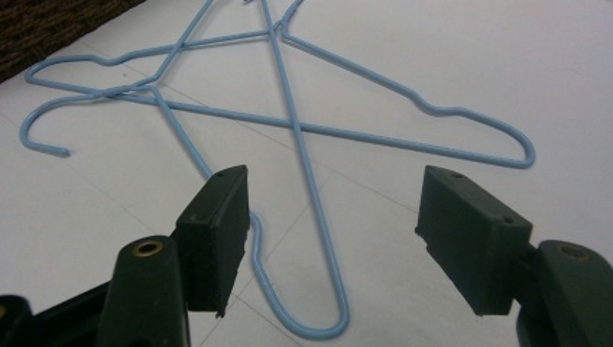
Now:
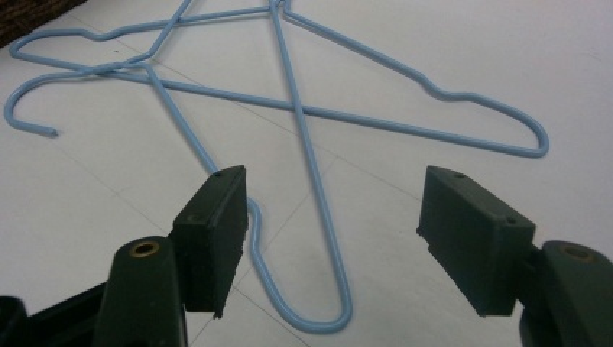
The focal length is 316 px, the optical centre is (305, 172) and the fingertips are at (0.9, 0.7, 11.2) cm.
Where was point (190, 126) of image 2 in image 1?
[194, 145]
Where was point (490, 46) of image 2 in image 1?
[478, 64]
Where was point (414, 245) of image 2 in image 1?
[408, 254]
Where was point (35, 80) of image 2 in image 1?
[49, 103]
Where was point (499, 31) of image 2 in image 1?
[486, 48]
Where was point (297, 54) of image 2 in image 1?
[294, 74]
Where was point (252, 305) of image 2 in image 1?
[254, 314]
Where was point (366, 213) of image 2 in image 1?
[362, 224]
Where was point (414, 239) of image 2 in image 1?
[408, 248]
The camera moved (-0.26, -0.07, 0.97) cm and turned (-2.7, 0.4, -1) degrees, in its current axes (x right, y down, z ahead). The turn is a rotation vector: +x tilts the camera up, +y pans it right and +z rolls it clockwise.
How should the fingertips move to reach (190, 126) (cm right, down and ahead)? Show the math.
Same point in image 1: (194, 145)
Lens distortion: small
Corrected for the turn = (194, 145) rotated by (2.7, -0.4, 1) degrees = (192, 128)
Disparity in x = 192 − 190 = 2 px, too small to triangulate
Depth by eye ≈ 20.5 cm
Right of the camera = (x − centre x) × depth / focal length = (190 − 305) × 20.5 / 316 = -7.5 cm
Down from the camera = (y − centre y) × depth / focal length = (126 − 172) × 20.5 / 316 = -3.0 cm
Offset = (right, down, depth) − fingertips = (-7.5, -3.0, 20.5) − (0.9, 0.7, 11.2) = (-8.4, -3.7, 9.3) cm
If I closed now, would that point be between the fingertips? no
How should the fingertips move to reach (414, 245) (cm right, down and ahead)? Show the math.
Same point in image 1: (408, 254)
Lens distortion: small
Corrected for the turn = (408, 254) rotated by (2.7, -0.4, 1) degrees = (403, 240)
Disparity in x = 403 − 414 = -11 px
Pixels from centre = 403 − 305 = 98 px
Depth = (focal length × move right − pixels from centre × move ahead) / disparity = (316 × (-0.26) − 98 × 0.97) / (-11) = (-82.16 − 95.06) / (-11) = -177.22 / (-11) = 16.1 cm
Right of the camera = (x − centre x) × depth / focal length = (414 − 305) × 16.1 / 316 = 5.6 cm
Down from the camera = (y − centre y) × depth / focal length = (245 − 172) × 16.1 / 316 = 3.7 cm
Offset = (right, down, depth) − fingertips = (5.6, 3.7, 16.1) − (0.9, 0.7, 11.2) = (4.7, 3.0, 4.9) cm
If I closed now, would that point be between the fingertips? no
